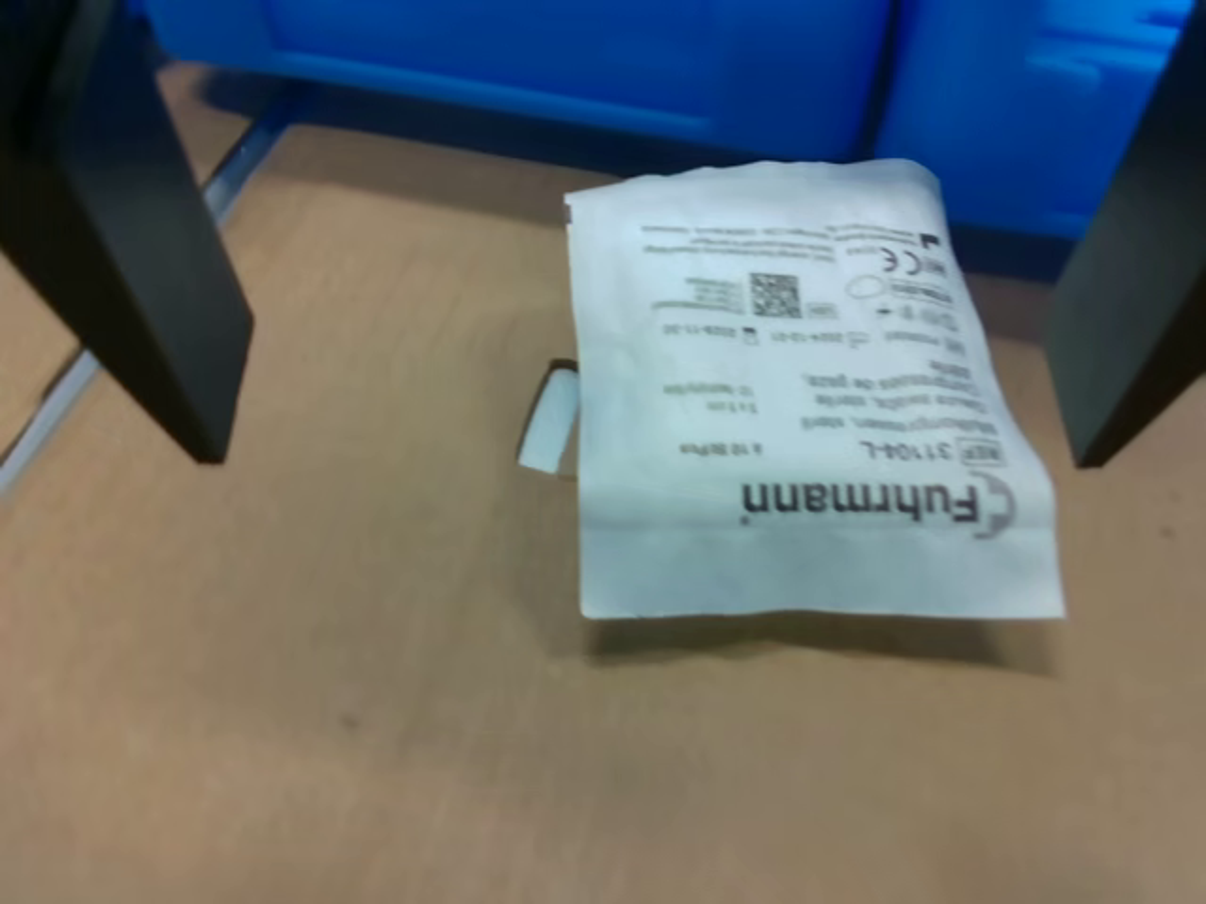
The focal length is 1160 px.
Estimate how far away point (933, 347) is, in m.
0.187
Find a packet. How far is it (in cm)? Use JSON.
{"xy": [803, 398], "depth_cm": 17.8}
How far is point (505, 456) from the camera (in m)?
0.202
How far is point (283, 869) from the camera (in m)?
0.156
